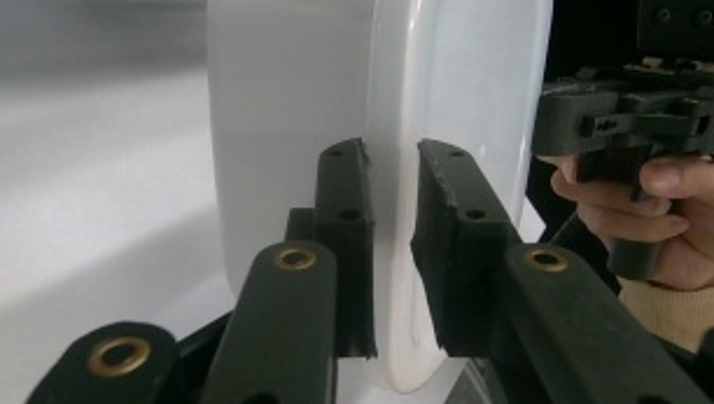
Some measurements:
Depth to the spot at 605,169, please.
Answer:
Approx. 0.256 m
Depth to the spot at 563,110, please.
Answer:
Approx. 0.191 m
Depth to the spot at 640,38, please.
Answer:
Approx. 0.263 m
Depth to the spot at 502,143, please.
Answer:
Approx. 0.189 m
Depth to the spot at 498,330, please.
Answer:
Approx. 0.082 m
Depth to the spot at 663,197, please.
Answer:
Approx. 0.231 m
